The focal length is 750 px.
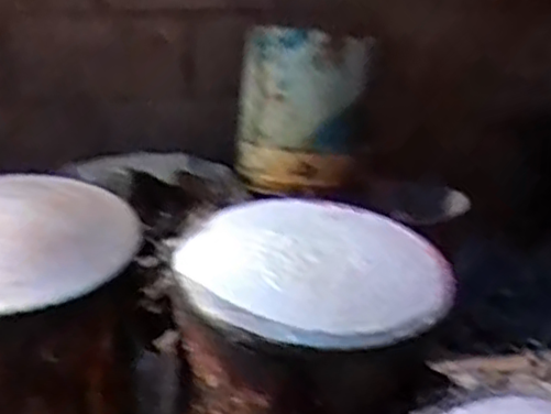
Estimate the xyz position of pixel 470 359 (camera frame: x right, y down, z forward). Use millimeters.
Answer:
(415, 325, 1612)

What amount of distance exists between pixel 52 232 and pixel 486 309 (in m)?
1.017

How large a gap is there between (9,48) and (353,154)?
73.4 cm

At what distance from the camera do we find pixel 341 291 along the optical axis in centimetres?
99.0

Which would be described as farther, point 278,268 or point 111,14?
point 111,14

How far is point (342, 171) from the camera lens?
1.485m

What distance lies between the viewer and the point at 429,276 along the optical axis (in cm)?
105.6

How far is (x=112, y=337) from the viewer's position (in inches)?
43.05

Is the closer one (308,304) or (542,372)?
(308,304)

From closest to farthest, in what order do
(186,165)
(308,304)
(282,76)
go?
1. (308,304)
2. (282,76)
3. (186,165)

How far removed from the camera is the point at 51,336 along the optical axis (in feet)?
3.257

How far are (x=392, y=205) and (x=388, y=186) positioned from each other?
0.187ft

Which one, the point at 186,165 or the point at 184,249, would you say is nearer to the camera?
the point at 184,249

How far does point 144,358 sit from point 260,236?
0.488 metres

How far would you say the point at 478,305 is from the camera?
5.417 feet

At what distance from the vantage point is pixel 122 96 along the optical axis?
163.5 centimetres

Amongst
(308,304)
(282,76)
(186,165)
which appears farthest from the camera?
(186,165)

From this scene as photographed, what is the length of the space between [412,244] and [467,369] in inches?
23.15

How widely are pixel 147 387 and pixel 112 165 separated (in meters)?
0.475

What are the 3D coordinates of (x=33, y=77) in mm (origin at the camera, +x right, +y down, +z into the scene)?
(-511, -273, 1565)

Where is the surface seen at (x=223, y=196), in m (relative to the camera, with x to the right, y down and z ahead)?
(-0.109, -0.022, 1.577)

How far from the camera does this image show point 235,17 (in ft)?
4.967

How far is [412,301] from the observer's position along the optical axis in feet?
3.264
